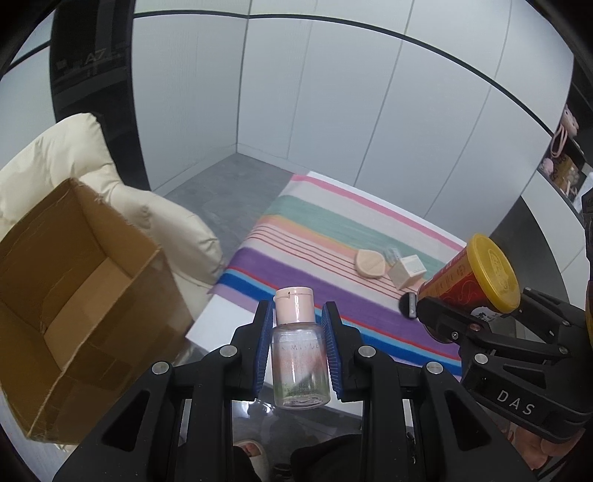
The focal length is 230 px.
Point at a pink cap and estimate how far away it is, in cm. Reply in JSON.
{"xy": [295, 307], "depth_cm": 11.2}
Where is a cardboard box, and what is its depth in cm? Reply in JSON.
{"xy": [122, 315], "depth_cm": 15.7}
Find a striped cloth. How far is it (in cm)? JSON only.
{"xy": [307, 238], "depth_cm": 46.6}
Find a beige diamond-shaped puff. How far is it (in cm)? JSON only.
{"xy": [369, 263], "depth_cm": 42.8}
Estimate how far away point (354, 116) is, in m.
1.034
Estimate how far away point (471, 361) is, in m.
0.070
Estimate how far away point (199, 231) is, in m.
0.358
